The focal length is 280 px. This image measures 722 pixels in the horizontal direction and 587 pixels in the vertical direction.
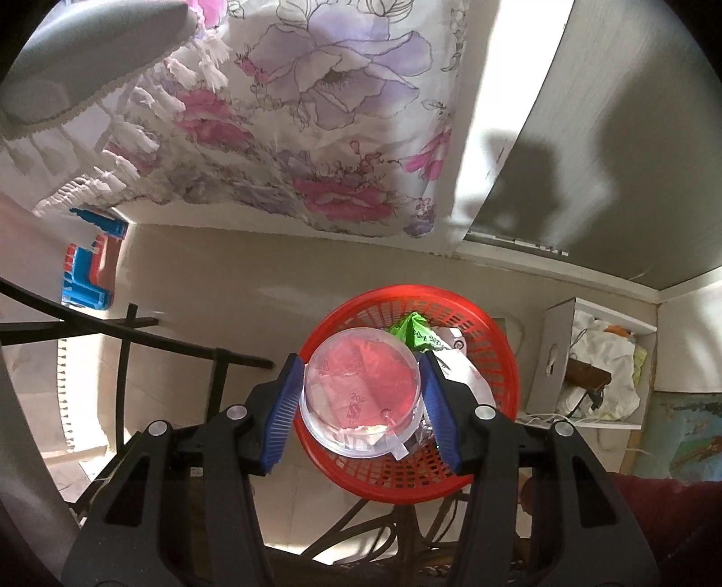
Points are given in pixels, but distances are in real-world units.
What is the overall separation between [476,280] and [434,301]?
468mm

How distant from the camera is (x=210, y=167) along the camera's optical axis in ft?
0.971

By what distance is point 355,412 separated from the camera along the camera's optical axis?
9.0 cm

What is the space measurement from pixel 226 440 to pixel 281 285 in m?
0.683

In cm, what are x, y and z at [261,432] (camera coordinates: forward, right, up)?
(6.9, -2.9, -4.2)

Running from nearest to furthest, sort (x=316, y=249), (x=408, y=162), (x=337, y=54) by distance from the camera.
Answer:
1. (x=337, y=54)
2. (x=408, y=162)
3. (x=316, y=249)

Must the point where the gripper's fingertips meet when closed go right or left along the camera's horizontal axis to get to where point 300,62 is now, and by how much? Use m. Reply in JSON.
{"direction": "left", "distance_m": 0.036}

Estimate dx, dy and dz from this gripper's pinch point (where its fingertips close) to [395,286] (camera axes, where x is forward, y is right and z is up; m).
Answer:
(0.124, 0.030, 0.036)

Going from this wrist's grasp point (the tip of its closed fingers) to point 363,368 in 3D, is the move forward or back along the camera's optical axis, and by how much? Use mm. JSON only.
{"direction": "back", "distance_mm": 31}

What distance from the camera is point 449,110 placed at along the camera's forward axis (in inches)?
6.63

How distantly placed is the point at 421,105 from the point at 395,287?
0.157 metres

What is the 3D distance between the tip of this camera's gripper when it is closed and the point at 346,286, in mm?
570

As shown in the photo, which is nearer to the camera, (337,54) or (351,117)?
(337,54)

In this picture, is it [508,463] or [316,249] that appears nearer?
[508,463]

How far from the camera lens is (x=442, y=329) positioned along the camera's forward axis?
11.30 inches

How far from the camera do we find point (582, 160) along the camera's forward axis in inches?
10.45

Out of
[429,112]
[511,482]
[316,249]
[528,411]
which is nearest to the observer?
[511,482]

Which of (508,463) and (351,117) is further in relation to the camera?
(351,117)

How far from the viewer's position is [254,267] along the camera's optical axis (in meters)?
0.739

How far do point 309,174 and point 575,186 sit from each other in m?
0.398

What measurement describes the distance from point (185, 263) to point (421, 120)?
865 millimetres

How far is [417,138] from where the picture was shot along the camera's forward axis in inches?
7.02

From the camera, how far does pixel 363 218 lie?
12.09 inches

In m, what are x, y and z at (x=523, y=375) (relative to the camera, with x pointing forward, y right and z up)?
(0.581, 0.399, -0.216)

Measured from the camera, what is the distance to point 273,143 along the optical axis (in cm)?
21.3

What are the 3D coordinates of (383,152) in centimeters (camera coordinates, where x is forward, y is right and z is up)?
(19.3, 1.6, 10.3)

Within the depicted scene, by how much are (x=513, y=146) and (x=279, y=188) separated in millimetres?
307
